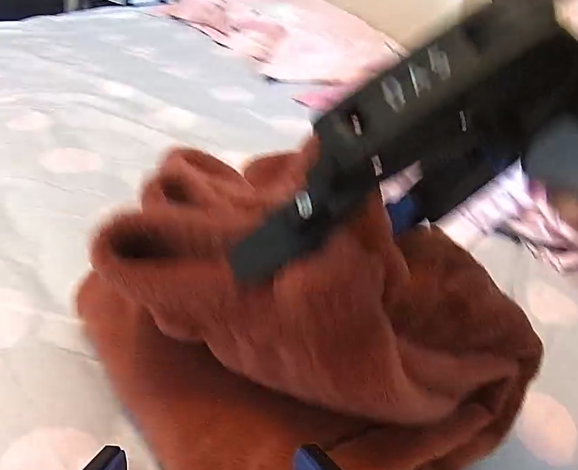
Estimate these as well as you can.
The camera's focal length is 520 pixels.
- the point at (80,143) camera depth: 59.1 cm
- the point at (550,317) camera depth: 48.1 cm
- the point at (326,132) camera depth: 13.9 cm
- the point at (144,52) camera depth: 98.7 cm
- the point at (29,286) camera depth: 36.4 cm
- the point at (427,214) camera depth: 21.5 cm
